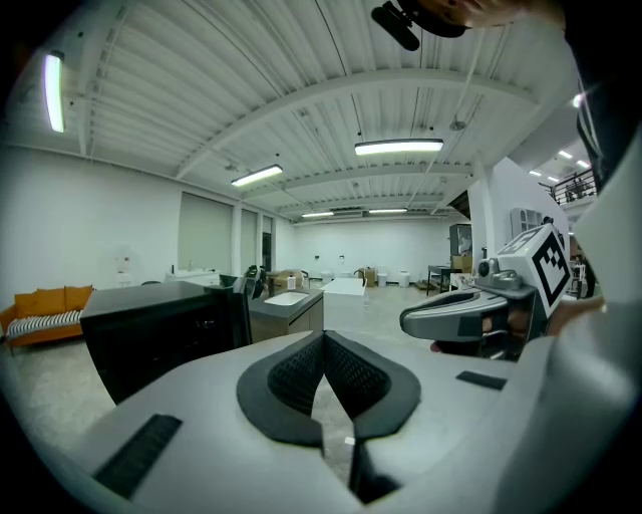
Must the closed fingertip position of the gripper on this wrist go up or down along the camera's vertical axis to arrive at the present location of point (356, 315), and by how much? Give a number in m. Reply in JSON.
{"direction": "down", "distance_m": 0.894}

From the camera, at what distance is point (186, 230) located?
2.728m

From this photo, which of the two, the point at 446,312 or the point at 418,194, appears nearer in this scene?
the point at 446,312

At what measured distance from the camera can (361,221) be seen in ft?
17.338

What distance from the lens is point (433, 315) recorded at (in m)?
0.114

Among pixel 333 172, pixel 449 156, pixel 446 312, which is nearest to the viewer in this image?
pixel 446 312

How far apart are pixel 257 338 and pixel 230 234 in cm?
391.4

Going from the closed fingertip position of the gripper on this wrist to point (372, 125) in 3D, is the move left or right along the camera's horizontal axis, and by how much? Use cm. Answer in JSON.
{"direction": "right", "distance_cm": 69.6}

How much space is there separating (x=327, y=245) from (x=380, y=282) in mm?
2331

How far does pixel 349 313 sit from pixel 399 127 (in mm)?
2883

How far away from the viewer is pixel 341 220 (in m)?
5.190

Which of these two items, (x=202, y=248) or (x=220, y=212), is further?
(x=220, y=212)

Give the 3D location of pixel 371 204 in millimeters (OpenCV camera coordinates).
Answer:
(1526, -1598, 4406)

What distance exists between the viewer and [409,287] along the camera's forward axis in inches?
183.30

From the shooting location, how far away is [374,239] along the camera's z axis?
16.926 feet

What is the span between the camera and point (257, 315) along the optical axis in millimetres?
1047

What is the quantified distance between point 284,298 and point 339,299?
1.166 metres

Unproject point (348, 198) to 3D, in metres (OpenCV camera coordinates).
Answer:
(0.840, -1.837, 4.588)

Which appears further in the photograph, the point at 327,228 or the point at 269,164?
the point at 327,228

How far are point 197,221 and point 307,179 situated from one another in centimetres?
285.8

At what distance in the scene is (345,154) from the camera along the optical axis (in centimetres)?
240.8

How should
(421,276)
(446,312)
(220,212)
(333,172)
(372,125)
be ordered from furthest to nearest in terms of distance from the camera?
(421,276), (220,212), (333,172), (372,125), (446,312)

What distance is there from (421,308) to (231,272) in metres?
4.822

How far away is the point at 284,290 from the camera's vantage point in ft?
5.615

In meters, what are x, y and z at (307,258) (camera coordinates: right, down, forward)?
(-0.559, 0.095, 5.725)

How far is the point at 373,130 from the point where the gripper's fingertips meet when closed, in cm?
259.1

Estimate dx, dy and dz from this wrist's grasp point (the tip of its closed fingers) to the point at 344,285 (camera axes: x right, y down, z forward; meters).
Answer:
(0.434, 0.531, 2.815)
